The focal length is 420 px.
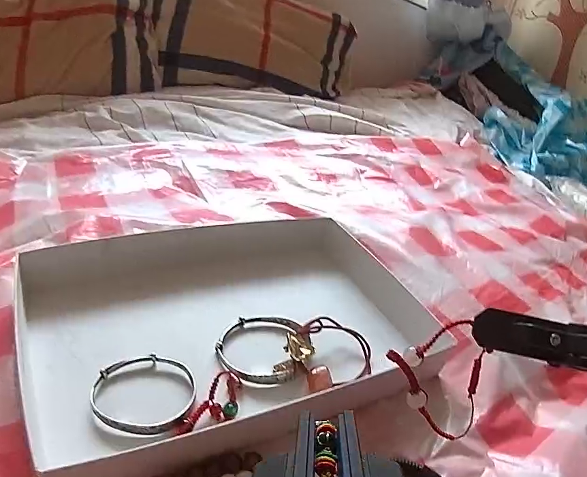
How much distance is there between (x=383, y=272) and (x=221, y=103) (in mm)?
598

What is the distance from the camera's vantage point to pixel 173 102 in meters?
0.781

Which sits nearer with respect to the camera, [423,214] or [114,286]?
[114,286]

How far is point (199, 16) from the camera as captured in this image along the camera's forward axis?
0.876 m

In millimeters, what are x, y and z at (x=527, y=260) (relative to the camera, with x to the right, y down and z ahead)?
(318, 19, 512)

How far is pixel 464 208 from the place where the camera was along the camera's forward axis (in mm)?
658

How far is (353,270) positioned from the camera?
392 millimetres

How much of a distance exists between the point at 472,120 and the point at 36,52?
117.8cm

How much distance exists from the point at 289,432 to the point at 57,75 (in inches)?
31.46

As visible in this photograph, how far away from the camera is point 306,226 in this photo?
410mm

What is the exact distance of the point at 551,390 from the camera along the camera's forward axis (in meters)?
0.307

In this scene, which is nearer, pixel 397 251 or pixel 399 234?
pixel 397 251

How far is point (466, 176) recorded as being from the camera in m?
0.793

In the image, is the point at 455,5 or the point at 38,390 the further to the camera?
the point at 455,5

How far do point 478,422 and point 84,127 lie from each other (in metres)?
0.724

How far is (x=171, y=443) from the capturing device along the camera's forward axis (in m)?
0.176

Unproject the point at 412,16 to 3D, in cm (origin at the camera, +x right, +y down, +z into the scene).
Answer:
(40.6, -82.5, 133.5)
